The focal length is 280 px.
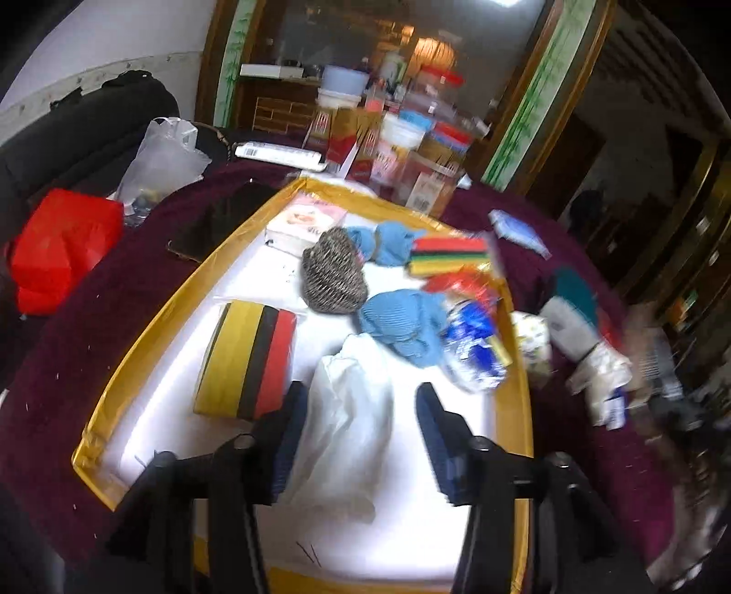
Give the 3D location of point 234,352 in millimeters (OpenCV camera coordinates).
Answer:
(-73, 21, 149)

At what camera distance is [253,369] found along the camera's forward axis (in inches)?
5.76

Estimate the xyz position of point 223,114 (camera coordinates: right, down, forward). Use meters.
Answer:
(-0.771, -1.129, 1.134)

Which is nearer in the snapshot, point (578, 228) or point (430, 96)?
point (430, 96)

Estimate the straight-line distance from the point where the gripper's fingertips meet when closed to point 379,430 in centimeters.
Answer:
2.6

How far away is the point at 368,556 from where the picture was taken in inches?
4.35

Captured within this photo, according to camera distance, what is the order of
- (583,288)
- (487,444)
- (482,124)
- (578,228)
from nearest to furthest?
(487,444) < (583,288) < (482,124) < (578,228)

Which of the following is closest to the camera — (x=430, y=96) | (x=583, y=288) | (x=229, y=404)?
(x=229, y=404)

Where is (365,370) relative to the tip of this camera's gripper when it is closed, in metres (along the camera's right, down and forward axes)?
(0.003, -0.005, 0.021)

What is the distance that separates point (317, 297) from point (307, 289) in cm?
1.1

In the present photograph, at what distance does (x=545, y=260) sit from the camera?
46.8cm

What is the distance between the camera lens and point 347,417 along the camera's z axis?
134 mm

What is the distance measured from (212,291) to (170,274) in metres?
0.054

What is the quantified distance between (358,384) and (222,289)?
0.118 metres

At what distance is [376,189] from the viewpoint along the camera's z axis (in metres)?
0.399

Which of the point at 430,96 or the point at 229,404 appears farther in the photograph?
the point at 430,96

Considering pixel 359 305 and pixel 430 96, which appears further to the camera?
pixel 430 96

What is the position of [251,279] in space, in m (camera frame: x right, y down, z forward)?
(-0.082, -0.027, 0.198)

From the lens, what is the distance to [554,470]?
0.057 metres

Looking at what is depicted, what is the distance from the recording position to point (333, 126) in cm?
34.3

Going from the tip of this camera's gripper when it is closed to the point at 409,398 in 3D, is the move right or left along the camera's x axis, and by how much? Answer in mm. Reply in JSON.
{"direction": "right", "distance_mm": 33}

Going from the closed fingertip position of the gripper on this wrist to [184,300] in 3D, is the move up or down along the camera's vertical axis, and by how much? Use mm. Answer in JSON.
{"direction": "up", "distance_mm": 44}

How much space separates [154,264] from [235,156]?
0.253m

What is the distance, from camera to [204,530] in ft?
0.303

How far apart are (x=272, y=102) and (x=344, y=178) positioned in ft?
3.489

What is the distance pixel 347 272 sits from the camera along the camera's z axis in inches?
7.61

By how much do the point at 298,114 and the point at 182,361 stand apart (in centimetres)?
129.7
